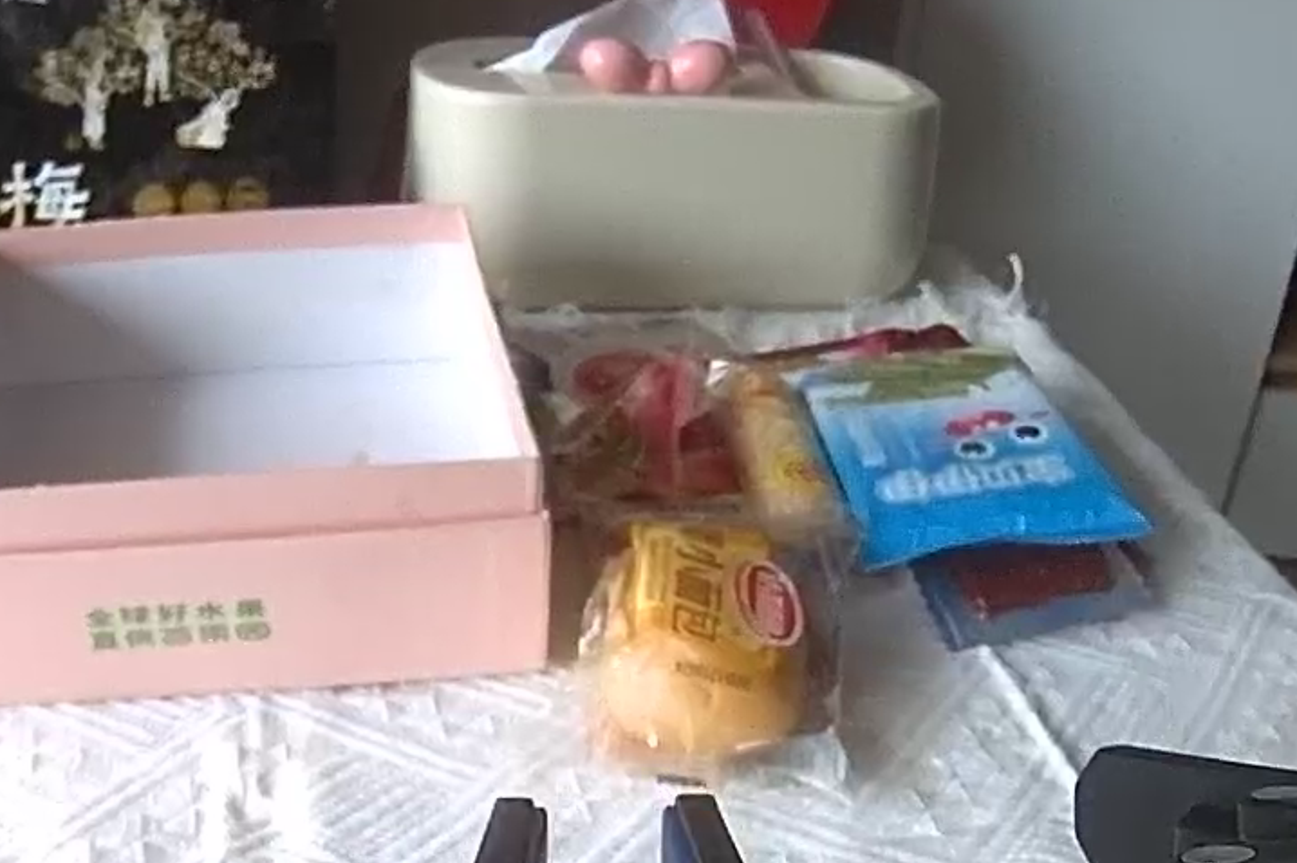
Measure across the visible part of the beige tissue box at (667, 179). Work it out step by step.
True size ~ 23.7 cm
Endpoints: (406, 170), (931, 189)
Size in the image = sqrt((931 - 406)**2 + (189 - 170)**2) = 525 px
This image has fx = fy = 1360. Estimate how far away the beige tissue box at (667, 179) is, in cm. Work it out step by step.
Distance = focal length * true size / size in the image = 1360 * 23.7 / 525 = 61.4 cm
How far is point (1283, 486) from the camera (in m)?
1.36
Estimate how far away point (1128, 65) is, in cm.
111.8
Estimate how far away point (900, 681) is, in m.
0.38
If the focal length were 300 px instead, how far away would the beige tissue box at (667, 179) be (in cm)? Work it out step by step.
Distance = focal length * true size / size in the image = 300 * 23.7 / 525 = 13.5 cm
